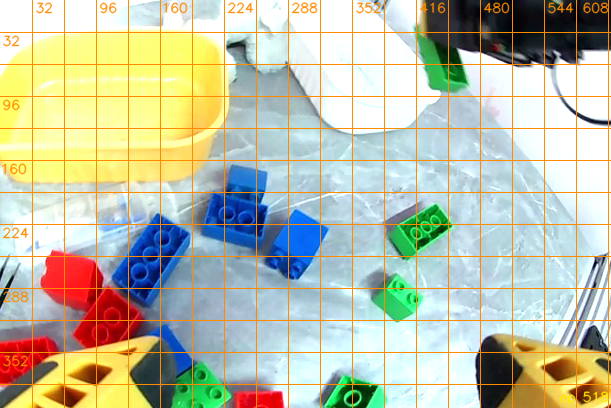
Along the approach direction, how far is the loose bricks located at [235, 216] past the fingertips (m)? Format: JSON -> {"value_m": 0.185}
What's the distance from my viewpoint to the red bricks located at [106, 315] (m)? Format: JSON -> {"value_m": 0.193}
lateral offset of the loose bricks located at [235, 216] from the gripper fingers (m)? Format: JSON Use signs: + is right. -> {"right_m": -0.077}
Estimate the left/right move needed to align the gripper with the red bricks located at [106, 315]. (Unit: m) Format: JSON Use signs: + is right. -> {"right_m": -0.153}
